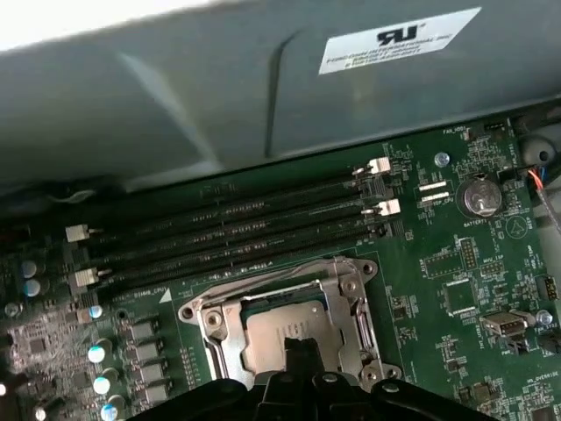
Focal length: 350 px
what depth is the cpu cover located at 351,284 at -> 6.8 in
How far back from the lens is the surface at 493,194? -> 7.0 in
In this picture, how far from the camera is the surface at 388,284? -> 7.1 in
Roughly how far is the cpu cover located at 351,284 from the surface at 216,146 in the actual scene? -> 3.7 in
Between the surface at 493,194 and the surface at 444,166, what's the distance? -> 1.1 in
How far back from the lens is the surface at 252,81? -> 3.0 in
